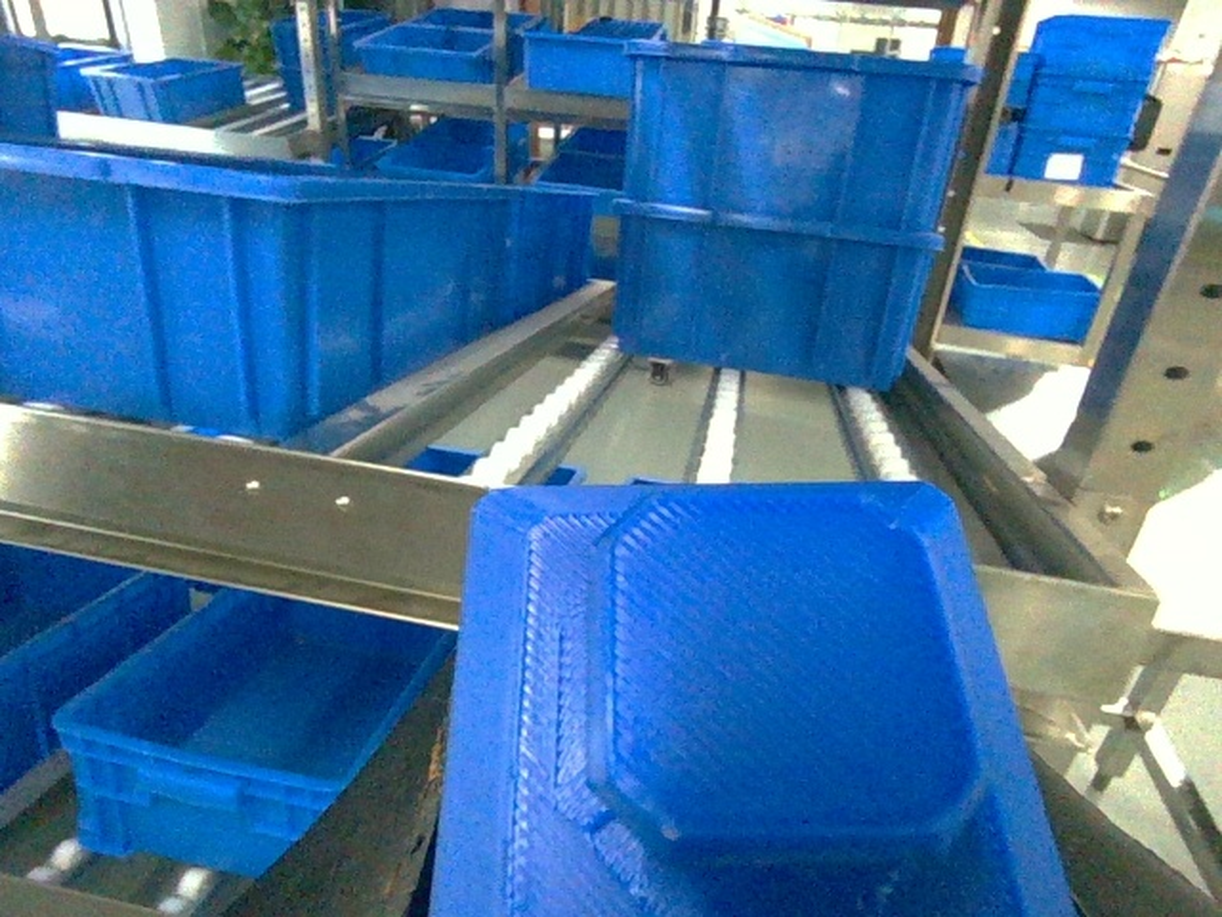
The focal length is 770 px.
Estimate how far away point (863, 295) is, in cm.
82.0
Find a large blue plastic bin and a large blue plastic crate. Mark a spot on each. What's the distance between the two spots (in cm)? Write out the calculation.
Large blue plastic bin: pixel (243, 297), depth ≈ 47.5 cm
Large blue plastic crate: pixel (694, 663), depth ≈ 6.2 cm
Gap across the image ≈ 27.4 cm
Depth gap = 47.5 - 6.2 = 41.3 cm
Straight-line distance = √(gap across the image² + depth gap²) = √(27.4² + 41.3²) = 49.6 cm
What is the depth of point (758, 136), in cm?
79.2
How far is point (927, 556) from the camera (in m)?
0.066
